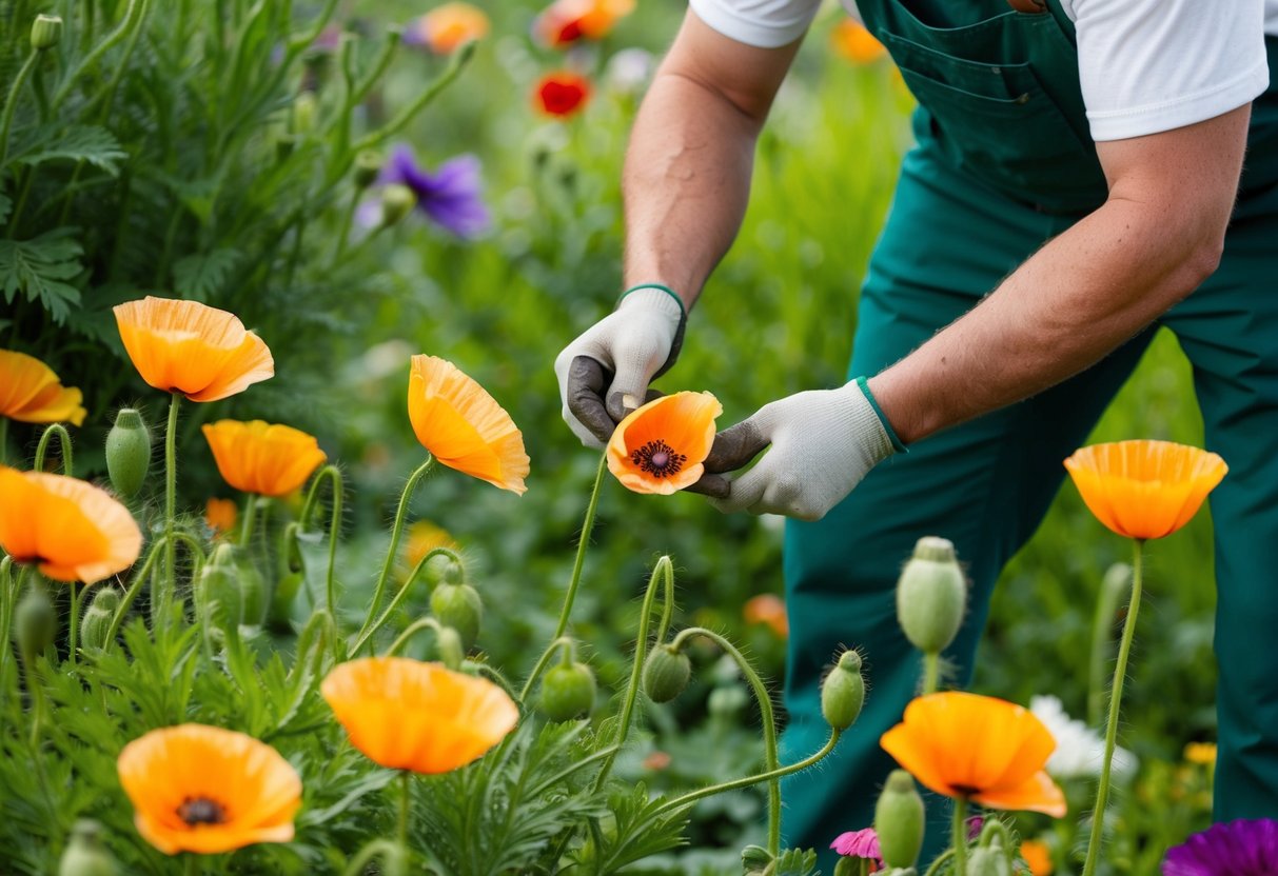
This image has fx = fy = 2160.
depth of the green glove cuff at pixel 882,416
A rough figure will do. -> 5 ft
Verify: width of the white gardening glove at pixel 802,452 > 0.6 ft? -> no
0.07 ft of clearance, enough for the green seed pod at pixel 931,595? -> no
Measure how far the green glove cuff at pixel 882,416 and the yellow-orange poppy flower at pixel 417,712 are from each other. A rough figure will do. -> 2 ft
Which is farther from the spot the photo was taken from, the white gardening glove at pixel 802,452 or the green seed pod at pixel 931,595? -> the white gardening glove
